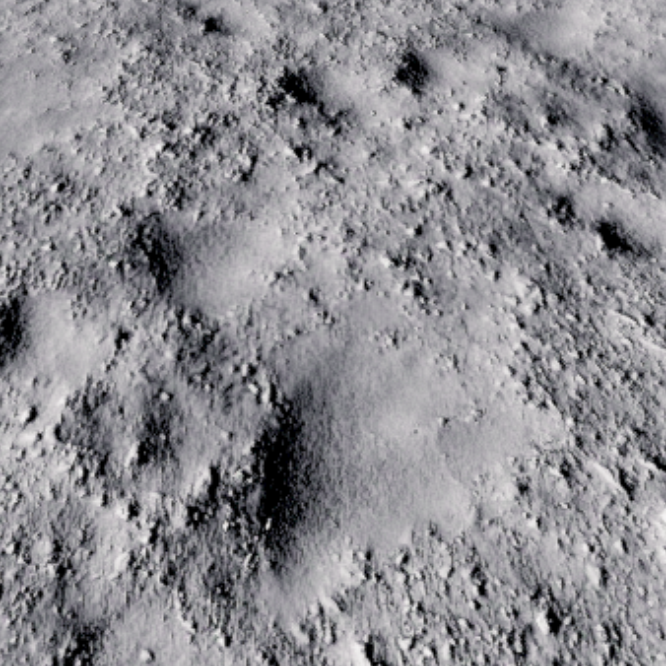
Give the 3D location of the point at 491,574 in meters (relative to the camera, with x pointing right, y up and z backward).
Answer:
(0.73, -1.15, -3.23)

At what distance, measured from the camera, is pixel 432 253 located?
4390 mm

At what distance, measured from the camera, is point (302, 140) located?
16.4ft

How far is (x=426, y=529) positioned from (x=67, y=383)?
2.14m

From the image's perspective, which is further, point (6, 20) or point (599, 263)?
point (6, 20)

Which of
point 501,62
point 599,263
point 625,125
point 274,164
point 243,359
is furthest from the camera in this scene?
point 501,62

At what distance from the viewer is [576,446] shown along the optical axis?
3677 millimetres

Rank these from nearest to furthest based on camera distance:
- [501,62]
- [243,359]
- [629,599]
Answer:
[629,599], [243,359], [501,62]

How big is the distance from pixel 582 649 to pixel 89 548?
2.33 meters

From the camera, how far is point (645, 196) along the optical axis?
485 cm

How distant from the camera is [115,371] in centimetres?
362

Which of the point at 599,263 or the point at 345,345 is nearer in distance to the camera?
the point at 345,345

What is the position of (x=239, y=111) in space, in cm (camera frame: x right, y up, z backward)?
(-81, 188, -519)

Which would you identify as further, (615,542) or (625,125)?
(625,125)

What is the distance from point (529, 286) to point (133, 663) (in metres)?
3.17

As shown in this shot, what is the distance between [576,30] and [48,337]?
5483 millimetres

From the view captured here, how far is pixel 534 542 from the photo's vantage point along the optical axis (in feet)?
11.0

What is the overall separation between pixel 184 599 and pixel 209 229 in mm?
2439

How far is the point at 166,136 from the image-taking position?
494 cm

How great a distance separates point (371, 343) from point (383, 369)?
0.19 metres

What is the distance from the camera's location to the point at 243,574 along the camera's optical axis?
3079mm

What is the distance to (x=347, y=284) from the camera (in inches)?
164

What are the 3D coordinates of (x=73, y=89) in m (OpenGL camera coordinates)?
(-2.32, 2.17, -5.24)
